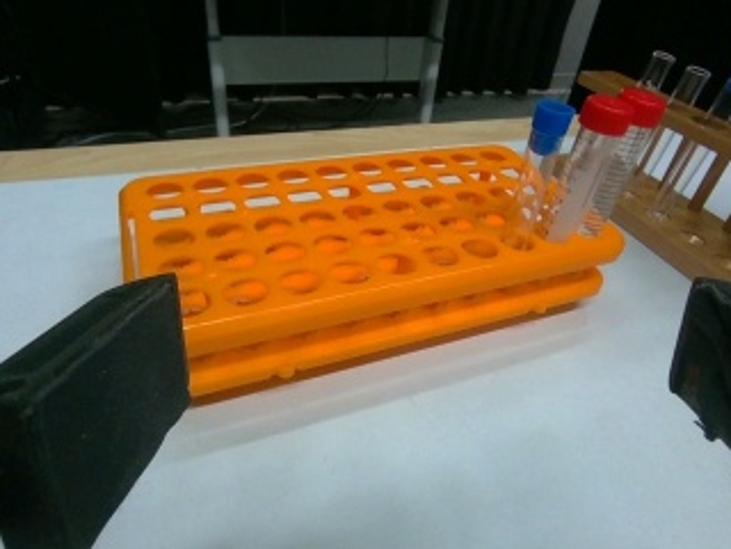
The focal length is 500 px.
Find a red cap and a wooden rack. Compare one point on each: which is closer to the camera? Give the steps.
Red cap: pixel (608, 110), depth ~ 20.6 cm
Wooden rack: pixel (702, 243), depth ~ 33.8 cm
Depths: 20.6 < 33.8
Closer: red cap
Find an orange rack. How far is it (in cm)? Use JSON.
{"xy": [339, 257], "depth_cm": 22.4}
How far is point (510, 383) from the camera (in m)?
0.240
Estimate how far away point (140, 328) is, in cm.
7.3
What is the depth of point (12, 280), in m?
0.260
